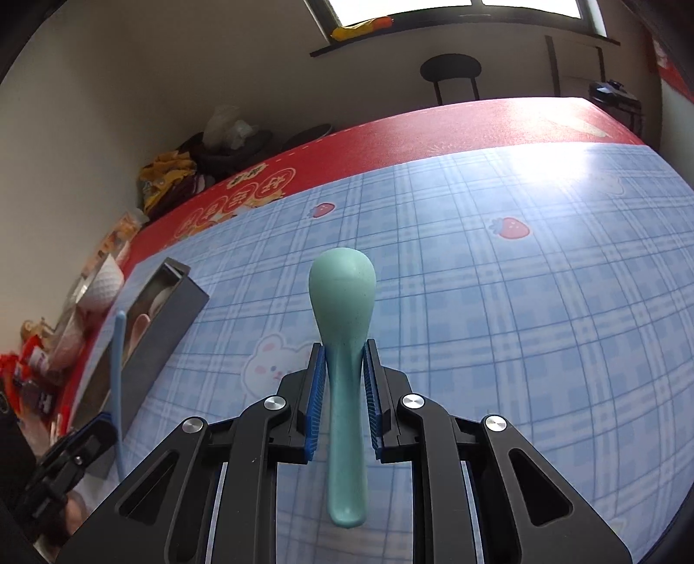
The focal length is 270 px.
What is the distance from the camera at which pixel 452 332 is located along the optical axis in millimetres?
137

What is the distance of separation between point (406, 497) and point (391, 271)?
14.0cm

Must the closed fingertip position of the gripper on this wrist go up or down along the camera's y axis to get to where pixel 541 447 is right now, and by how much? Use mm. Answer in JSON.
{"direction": "down", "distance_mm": 36}

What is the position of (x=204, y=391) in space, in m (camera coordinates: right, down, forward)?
(-0.107, 0.081, 0.178)

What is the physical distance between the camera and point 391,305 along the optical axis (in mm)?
165

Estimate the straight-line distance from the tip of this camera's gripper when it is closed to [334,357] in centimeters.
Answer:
1.2

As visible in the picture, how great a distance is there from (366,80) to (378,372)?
116.3 centimetres

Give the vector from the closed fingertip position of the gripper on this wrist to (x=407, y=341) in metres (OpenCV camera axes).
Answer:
(0.035, -0.007, 0.016)

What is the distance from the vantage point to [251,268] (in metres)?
0.25

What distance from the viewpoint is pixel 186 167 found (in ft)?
2.71

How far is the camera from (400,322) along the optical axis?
0.15 metres

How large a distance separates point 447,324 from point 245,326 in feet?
0.50

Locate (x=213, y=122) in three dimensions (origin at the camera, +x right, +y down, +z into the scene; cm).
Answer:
(-52.2, -67.2, 84.4)

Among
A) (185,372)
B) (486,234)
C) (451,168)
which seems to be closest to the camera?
(486,234)

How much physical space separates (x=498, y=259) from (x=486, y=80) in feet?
3.75

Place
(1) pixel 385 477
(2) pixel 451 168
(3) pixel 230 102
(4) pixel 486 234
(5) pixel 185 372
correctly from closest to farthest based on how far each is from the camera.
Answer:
(1) pixel 385 477 < (4) pixel 486 234 < (5) pixel 185 372 < (2) pixel 451 168 < (3) pixel 230 102

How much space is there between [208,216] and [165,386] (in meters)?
0.32

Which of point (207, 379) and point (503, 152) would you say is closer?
point (207, 379)

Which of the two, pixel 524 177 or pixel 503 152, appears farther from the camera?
pixel 503 152

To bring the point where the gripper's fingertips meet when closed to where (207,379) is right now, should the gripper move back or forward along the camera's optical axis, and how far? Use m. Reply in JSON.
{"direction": "forward", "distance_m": 0.056}

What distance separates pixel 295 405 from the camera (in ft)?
0.26

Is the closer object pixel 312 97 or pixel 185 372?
pixel 185 372

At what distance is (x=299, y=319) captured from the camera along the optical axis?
7.39 inches

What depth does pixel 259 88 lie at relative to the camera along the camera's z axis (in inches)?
35.41

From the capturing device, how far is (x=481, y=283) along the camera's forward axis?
148mm

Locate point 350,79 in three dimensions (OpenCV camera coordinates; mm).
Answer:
(34, -856, 856)

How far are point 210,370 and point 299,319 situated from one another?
3.47 inches
